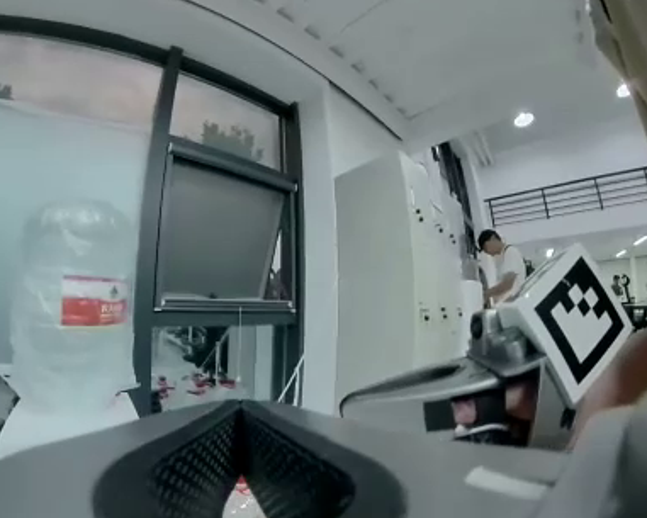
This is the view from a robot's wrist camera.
<question>Say whether the bottle @ (70, 303) is located less than 0.2 meters from the camera that shot this.</question>
<answer>no</answer>
<question>How much distance separates the camera from point (187, 218) in meters?</question>
<answer>1.17 meters</answer>
<question>Please tell me the depth of point (408, 152) as seen from the camera. I need it in meters.</question>
<answer>2.61 meters</answer>
<question>Say how far point (124, 157) is from the bottle @ (70, 303). I need it in meters.</question>
<answer>0.96 meters</answer>
